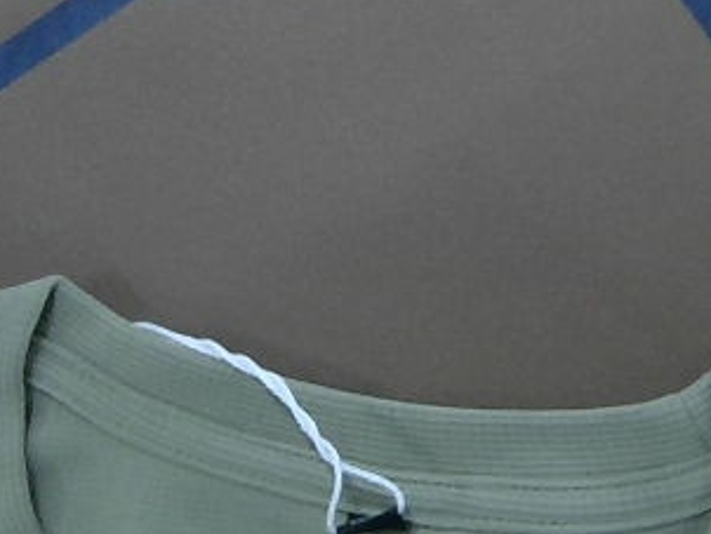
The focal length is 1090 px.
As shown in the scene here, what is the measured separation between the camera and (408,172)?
0.259 meters

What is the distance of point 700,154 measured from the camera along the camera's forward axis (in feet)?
0.828

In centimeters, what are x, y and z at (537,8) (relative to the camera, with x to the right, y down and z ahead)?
(4.4, -6.2, 25.7)

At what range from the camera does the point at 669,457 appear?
0.250 metres

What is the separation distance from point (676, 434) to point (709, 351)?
0.066 ft

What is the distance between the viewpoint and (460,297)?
0.256 meters

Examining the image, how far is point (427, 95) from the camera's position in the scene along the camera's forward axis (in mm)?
259

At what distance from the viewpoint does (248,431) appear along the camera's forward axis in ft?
0.843

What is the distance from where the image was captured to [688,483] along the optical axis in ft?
0.818

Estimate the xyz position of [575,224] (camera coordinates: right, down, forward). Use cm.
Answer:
(5.1, -1.0, 25.5)

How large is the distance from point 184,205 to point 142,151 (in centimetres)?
1.7

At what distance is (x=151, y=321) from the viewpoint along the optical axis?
261 mm

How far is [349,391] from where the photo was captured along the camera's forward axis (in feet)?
0.841

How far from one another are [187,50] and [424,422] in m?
0.106

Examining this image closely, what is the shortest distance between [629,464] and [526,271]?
1.92 inches

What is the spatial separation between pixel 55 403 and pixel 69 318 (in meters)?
0.020

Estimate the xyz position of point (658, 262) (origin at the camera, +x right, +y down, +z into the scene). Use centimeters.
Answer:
(7.0, -0.1, 25.2)

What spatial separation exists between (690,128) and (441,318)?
0.242 ft
